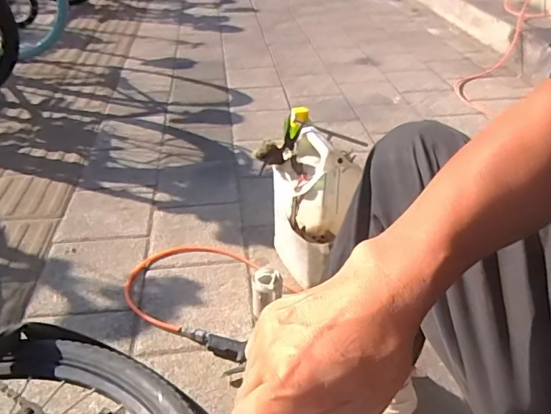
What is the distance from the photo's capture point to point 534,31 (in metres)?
2.322

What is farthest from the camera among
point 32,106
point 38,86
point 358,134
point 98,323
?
point 38,86

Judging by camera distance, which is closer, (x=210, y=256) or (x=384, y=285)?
(x=384, y=285)

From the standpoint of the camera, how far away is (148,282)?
3.428 feet

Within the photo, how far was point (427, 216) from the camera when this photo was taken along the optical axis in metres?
0.332

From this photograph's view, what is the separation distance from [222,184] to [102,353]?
750 millimetres

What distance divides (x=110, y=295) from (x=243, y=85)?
4.085ft

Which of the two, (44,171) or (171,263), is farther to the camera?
(44,171)

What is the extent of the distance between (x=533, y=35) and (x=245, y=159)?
1726mm

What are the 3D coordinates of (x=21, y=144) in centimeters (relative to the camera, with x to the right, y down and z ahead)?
(-90.5, -22.3, 164.2)

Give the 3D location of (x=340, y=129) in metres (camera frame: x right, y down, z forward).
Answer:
(0.236, -0.282, 1.696)

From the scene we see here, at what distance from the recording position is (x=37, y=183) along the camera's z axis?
4.650 ft

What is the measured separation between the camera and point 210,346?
0.892 metres

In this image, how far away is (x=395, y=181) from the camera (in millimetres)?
540

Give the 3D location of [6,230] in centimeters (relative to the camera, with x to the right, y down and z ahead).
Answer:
(-72.0, 6.1, 123.4)

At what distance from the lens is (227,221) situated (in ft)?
3.958

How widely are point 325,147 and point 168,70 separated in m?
1.517

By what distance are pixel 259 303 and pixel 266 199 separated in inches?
18.12

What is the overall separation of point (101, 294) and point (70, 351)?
345 mm

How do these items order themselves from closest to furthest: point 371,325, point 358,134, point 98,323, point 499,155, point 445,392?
point 371,325 < point 499,155 < point 445,392 < point 98,323 < point 358,134

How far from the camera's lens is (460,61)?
2.457m

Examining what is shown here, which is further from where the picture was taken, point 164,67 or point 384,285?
point 164,67

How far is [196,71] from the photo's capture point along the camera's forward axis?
215.0cm
